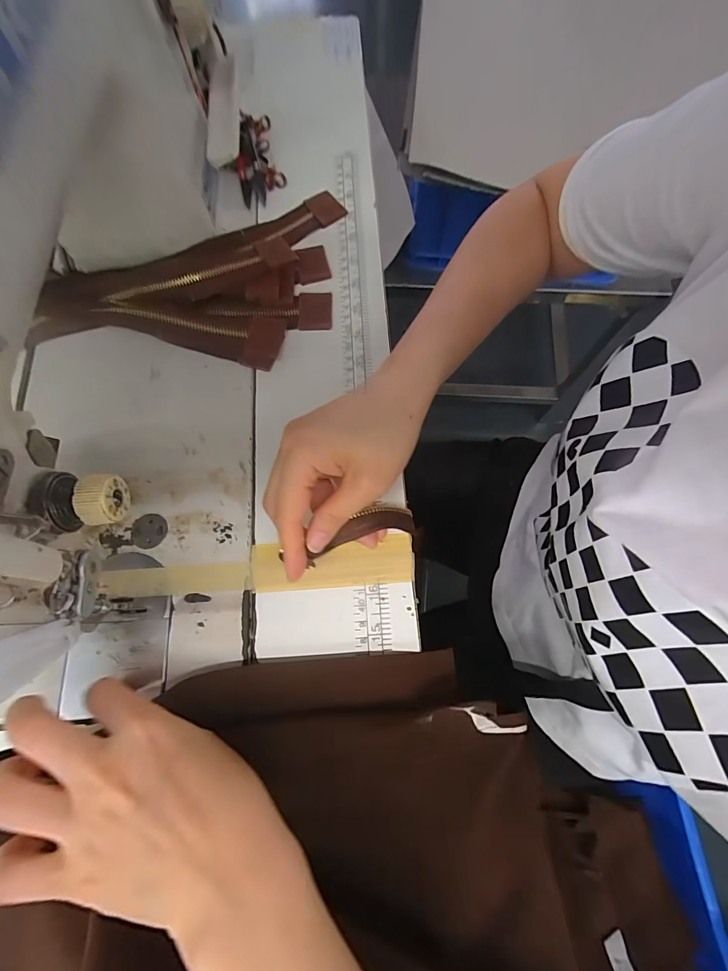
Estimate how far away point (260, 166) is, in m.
0.36
